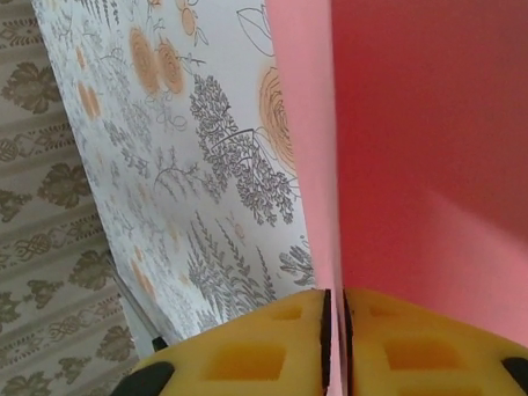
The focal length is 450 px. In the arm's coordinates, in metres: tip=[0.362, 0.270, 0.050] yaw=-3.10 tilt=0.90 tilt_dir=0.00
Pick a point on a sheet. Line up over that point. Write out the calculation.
Sheet: pixel (466, 148)
Spot straight below the gripper: (443, 241)
Gap right in the image ≈ 0.004 m
Gap up in the image ≈ 0.027 m
Image right, in the arm's axes = (cos(yaw), sin(yaw)) = (cos(-3.10), sin(-3.10)) = (-0.999, -0.042)
Image up, in the arm's axes = (-sin(yaw), cos(yaw)) = (0.042, -0.999)
Move = gap right × image right + gap up × image up = 0.004 × (-0.999, -0.042) + 0.027 × (0.042, -0.999) = (-0.003, -0.027) m
Target = tip + move = (0.362, 0.270) + (-0.003, -0.027) = (0.359, 0.243) m
Distance to move = √((-0.003)² + (-0.027)²) = 0.027 m
Lined up before the move (within 0.02 m)? 0.027 ≥ 0.02, so no
